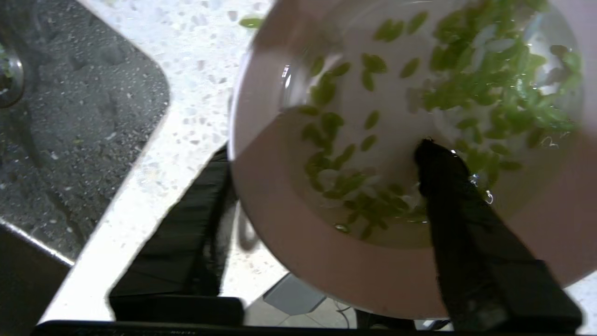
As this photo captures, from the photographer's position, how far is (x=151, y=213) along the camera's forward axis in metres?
0.16

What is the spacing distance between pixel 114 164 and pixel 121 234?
0.936 ft

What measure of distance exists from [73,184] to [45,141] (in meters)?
0.07

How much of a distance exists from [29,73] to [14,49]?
2.7cm

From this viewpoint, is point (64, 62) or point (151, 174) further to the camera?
point (64, 62)

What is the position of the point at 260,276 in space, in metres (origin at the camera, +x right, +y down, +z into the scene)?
(-0.021, 0.058, 0.166)

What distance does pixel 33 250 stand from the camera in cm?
48.8

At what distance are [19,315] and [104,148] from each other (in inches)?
11.23

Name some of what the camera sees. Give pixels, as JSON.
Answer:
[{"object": "bowl", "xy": [289, 243]}]

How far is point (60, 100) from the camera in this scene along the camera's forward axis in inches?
14.71

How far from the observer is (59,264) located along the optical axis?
1.629 ft

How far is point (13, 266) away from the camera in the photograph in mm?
465

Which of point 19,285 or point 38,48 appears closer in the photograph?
point 38,48

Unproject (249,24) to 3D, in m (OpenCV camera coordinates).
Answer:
(-0.018, -0.051, 0.107)

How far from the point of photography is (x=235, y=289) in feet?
0.57

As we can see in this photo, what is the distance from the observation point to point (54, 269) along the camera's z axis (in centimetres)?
48.8

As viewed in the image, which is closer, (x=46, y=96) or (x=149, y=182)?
(x=149, y=182)

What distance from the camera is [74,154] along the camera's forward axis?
1.357 ft
